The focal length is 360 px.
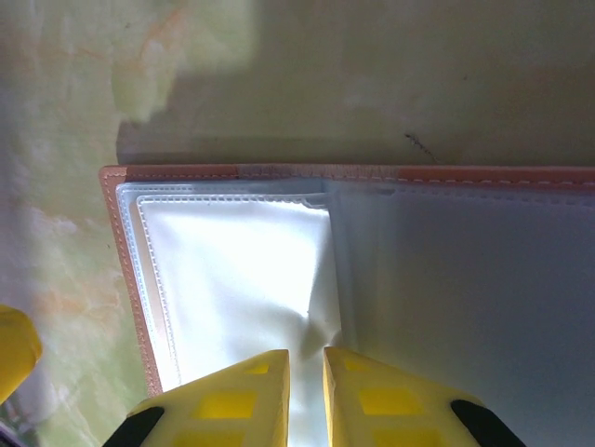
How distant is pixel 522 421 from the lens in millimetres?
80

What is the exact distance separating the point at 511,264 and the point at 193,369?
10.9cm

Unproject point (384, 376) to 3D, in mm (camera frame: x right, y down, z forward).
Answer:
(17, 31, 73)

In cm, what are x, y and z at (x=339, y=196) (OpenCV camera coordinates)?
(0.9, -0.6, 8.4)

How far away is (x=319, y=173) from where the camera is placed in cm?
8.6

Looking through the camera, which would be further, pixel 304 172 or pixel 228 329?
pixel 228 329

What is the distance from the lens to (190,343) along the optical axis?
0.126 meters

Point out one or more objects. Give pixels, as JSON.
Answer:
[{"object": "clear white sleeve", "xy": [243, 280]}]

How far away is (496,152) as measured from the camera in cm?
6.9

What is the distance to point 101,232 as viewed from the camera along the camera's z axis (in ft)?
0.467

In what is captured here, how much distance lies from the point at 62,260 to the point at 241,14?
5.52 inches

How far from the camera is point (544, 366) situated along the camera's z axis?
7.4 cm

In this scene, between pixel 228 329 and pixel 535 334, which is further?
pixel 228 329

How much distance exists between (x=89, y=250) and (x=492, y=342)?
0.490 feet

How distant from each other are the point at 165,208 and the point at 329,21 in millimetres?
69

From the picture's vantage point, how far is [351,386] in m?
0.070

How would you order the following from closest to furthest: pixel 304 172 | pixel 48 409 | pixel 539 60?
pixel 539 60, pixel 304 172, pixel 48 409

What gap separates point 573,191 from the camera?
64mm
